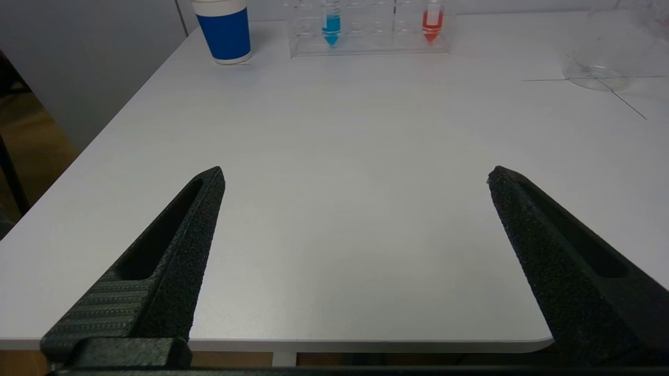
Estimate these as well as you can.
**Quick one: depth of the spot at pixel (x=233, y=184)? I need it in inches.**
About 12.0 inches

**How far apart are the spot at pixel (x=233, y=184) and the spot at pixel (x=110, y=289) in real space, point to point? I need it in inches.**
About 9.5 inches

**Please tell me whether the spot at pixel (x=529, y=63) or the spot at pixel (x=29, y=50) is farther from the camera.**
The spot at pixel (x=29, y=50)

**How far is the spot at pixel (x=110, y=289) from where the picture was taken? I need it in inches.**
About 2.7 inches

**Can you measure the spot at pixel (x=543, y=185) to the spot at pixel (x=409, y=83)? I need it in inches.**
About 8.3 inches

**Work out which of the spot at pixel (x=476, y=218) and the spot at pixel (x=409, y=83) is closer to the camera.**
The spot at pixel (x=476, y=218)

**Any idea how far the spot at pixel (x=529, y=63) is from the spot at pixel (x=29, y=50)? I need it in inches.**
About 38.1 inches

